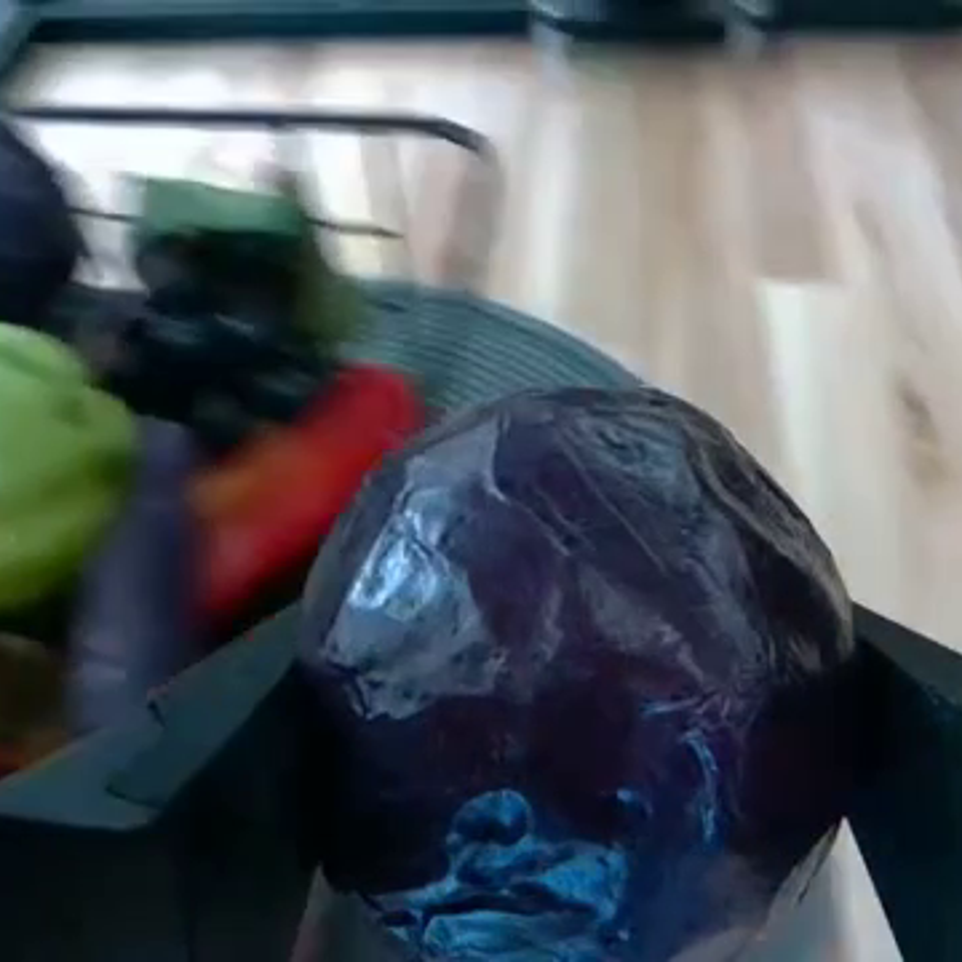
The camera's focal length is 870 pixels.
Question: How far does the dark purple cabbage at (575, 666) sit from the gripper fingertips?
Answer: Around 35 millimeters, I'd say.

